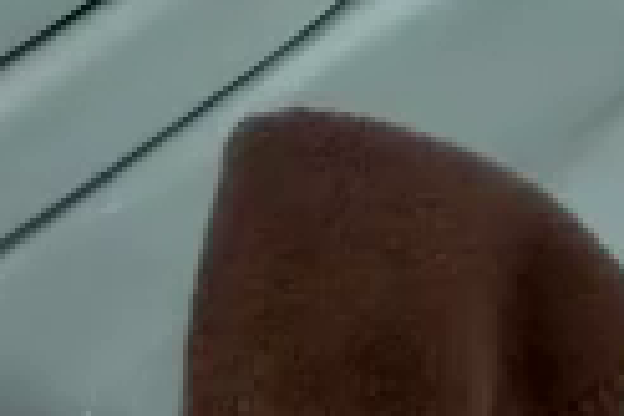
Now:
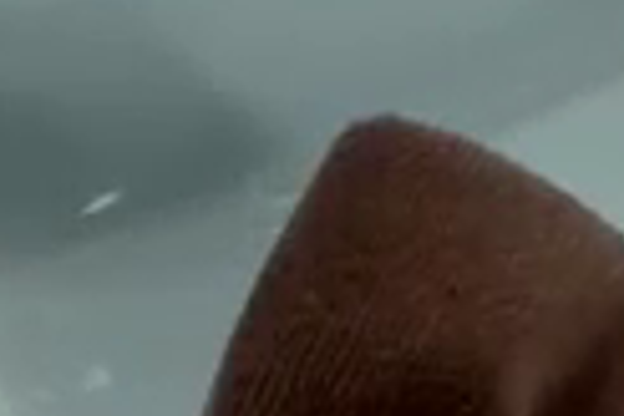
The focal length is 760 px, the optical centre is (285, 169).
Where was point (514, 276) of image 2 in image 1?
moved
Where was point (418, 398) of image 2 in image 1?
moved
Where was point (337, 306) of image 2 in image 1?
moved
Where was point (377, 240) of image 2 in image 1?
moved
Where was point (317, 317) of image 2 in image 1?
moved
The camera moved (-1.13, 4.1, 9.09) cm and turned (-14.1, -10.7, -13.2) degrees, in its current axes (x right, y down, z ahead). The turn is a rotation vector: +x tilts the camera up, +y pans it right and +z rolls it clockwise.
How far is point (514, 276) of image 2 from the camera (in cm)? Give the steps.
Match in image 1: it moved, so can't triangulate
Depth ~ 9.7 cm
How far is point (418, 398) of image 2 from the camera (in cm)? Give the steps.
Match in image 1: it moved, so can't triangulate
Depth ~ 9.4 cm
